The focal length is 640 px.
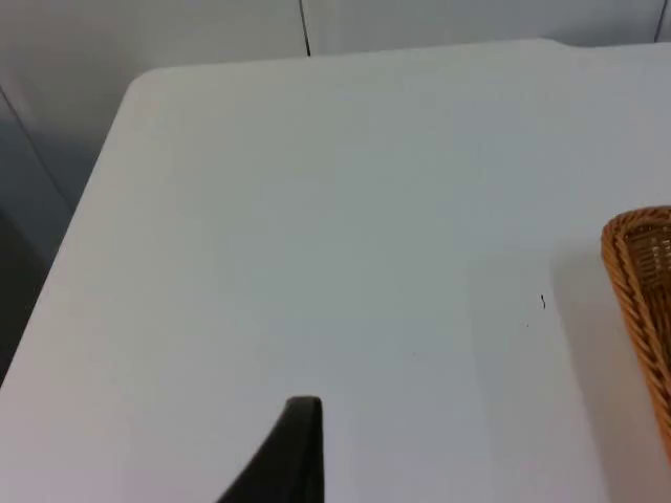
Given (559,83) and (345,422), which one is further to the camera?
(559,83)

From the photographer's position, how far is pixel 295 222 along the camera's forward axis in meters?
0.581

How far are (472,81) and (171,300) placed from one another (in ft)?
1.315

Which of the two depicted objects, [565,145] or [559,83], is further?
[559,83]

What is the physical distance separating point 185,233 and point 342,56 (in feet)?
1.035

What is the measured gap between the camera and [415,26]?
735mm

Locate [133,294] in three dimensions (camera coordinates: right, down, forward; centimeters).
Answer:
(-17.3, 2.7, 54.3)

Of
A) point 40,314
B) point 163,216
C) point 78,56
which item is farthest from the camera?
point 78,56

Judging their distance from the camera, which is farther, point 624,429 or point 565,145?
point 565,145

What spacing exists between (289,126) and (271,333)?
27.0 centimetres

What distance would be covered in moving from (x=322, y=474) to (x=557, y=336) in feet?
1.223

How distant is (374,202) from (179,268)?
0.602 ft

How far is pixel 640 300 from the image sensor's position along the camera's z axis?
407mm

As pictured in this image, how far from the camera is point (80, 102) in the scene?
82.6 cm

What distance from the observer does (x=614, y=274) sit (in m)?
0.425

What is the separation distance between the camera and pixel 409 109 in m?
0.678

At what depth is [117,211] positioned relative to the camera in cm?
61.7

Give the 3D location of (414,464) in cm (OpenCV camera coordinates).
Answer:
(4.9, 13.1, 41.9)

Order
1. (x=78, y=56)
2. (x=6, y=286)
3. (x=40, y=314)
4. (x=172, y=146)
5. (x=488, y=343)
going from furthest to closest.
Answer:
(x=6, y=286), (x=78, y=56), (x=172, y=146), (x=40, y=314), (x=488, y=343)

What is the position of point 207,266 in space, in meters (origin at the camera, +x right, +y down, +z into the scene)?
(-0.114, 0.003, 0.555)

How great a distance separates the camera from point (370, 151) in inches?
25.17

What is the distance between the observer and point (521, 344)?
1.545 feet

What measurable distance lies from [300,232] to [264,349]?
0.126 meters
